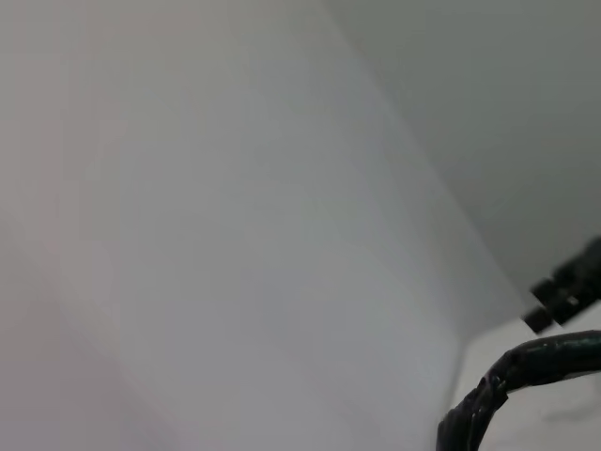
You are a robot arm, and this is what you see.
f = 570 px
**Can you tell how far the point at [369, 359] is from the camera?**
707 millimeters.

**depth from camera for the point at [405, 149]**
1020 millimeters.

**Which is closer to the camera if you compare the point at [580, 143] and the point at [277, 318]?**
The point at [277, 318].

**How far does the camera sit from the point at [227, 370]?**
513 millimeters.

**Report the depth value at the point at [390, 314].**
787 millimeters.

**Tell me the distance from the camera to the point at [154, 434].**
429 millimeters.

